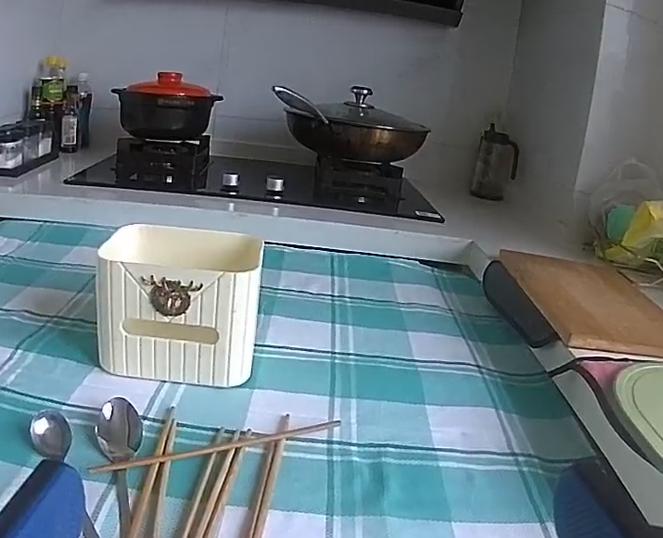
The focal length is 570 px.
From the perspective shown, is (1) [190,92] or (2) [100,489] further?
(1) [190,92]

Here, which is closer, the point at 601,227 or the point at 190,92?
the point at 601,227

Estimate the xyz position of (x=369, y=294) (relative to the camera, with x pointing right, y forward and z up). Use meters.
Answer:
(0.057, 0.857, -0.039)

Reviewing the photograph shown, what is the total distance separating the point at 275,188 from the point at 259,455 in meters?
0.710

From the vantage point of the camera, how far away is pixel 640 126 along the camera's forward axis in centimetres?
103.6

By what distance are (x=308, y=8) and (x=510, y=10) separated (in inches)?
21.96

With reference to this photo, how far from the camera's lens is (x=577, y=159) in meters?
1.075

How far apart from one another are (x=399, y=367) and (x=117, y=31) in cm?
123.9

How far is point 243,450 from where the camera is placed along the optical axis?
0.471m

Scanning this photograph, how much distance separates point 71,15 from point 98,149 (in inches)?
15.83

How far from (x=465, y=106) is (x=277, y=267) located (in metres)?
0.865

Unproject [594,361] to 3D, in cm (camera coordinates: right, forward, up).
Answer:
(29.0, 57.3, -9.9)

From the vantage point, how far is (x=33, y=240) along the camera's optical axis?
878 millimetres

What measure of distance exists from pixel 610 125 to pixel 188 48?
105.9 centimetres

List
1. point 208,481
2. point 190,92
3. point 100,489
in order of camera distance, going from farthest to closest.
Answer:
1. point 190,92
2. point 208,481
3. point 100,489

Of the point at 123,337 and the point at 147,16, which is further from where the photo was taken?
the point at 147,16

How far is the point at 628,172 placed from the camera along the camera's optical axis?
40.58 inches

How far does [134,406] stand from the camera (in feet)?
1.659

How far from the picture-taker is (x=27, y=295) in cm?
68.5

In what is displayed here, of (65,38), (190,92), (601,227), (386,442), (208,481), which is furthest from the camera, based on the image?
(65,38)

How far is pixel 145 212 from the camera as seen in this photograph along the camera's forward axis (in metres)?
0.961

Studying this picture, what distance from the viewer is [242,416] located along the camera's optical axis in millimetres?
520

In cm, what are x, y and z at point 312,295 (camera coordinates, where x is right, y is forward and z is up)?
(-2.8, 81.9, -3.9)
